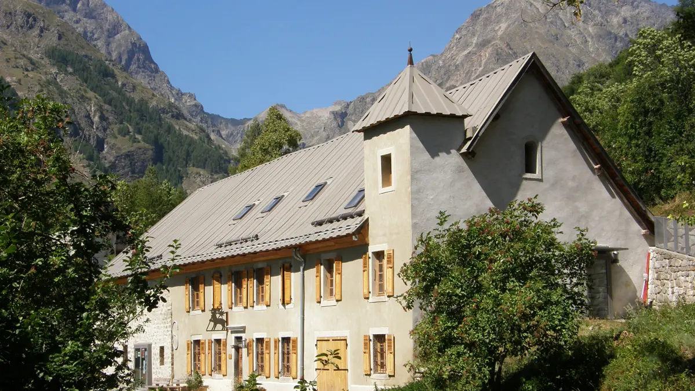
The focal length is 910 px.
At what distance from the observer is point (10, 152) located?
640 inches

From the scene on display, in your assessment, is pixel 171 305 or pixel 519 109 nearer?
pixel 519 109

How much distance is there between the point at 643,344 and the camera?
20250mm

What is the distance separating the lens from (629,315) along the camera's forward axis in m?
25.1

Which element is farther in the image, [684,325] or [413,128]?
[413,128]

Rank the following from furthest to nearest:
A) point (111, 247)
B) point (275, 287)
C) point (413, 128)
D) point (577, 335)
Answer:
point (275, 287), point (413, 128), point (577, 335), point (111, 247)

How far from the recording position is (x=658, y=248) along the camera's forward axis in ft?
94.9

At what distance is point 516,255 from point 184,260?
18736 mm

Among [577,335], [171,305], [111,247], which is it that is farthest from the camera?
[171,305]

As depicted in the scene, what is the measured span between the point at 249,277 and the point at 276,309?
2231 mm

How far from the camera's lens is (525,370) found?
22016mm

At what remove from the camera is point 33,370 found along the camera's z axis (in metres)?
13.7

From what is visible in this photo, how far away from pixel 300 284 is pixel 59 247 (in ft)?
46.7

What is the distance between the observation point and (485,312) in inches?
760

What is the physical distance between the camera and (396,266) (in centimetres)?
2547

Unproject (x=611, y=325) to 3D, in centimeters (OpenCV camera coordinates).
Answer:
(706, 349, 2430)

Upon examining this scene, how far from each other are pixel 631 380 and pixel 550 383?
77.8 inches

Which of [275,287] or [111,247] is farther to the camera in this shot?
[275,287]

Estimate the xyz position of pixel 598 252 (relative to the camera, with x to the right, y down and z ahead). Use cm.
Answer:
(789, 180, 2852)

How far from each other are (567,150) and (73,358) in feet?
59.6

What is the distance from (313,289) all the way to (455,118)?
7524 mm

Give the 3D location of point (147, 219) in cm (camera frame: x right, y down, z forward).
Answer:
(-389, 47, 1762)

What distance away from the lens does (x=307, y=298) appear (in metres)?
29.7
